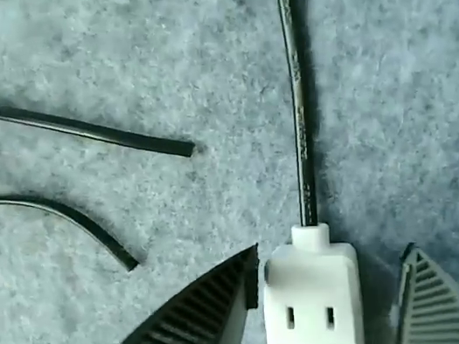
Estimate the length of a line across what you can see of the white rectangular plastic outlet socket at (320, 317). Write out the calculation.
True size: about 3.0 cm
Edges: (265, 322), (362, 314)
Size in the image = sqrt((362 - 265)^2 + (322 - 314)^2) = 97 px
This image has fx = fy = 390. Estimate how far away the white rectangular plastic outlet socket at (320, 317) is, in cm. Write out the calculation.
Depth = focal length * true size / size in the image = 390 * 3.0 / 97 = 12.1 cm
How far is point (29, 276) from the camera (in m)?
0.161
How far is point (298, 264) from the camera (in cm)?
12.2
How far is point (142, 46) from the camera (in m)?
0.127
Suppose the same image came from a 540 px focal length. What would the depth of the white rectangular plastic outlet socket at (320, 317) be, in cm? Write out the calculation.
Depth = focal length * true size / size in the image = 540 * 3.0 / 97 = 16.7 cm
